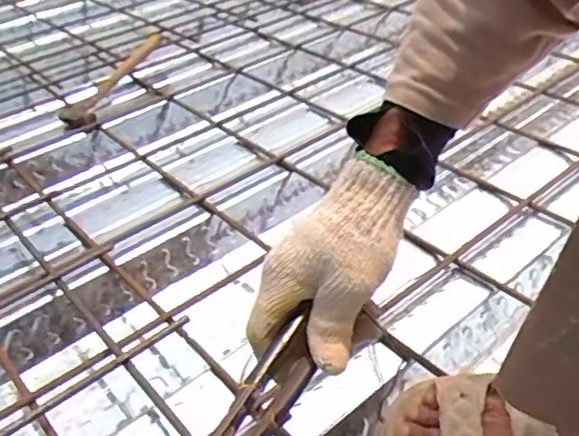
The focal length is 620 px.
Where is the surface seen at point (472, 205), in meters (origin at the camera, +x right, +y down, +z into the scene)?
(0.239, -0.016, 0.804)

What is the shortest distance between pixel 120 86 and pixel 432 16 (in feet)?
2.87

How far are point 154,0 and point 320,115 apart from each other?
0.79m

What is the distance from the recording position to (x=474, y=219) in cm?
80.1

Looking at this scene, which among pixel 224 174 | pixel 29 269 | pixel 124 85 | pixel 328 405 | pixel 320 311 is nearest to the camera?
pixel 320 311

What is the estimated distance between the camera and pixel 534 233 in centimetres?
75.1

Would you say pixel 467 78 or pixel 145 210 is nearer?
pixel 467 78

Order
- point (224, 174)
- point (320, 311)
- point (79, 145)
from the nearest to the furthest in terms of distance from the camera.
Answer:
point (320, 311), point (224, 174), point (79, 145)

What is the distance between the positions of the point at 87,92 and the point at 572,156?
86.2cm

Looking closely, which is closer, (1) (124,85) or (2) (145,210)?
(2) (145,210)

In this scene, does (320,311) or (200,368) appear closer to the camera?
(320,311)

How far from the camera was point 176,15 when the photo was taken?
147.4 cm

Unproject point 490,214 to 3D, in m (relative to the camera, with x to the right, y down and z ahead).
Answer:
(0.262, -0.005, 0.803)

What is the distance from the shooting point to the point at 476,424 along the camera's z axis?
1.530 feet

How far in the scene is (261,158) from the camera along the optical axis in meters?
0.91

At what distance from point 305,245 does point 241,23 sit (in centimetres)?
108.3

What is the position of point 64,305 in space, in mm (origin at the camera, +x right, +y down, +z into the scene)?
(-255, 99, 699)

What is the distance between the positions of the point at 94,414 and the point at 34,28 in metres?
1.19

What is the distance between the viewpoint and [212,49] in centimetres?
128.1

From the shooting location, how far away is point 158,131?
115.0cm

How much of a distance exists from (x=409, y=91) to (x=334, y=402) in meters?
0.30

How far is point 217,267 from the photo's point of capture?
2.637ft

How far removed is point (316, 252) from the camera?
39.8 centimetres
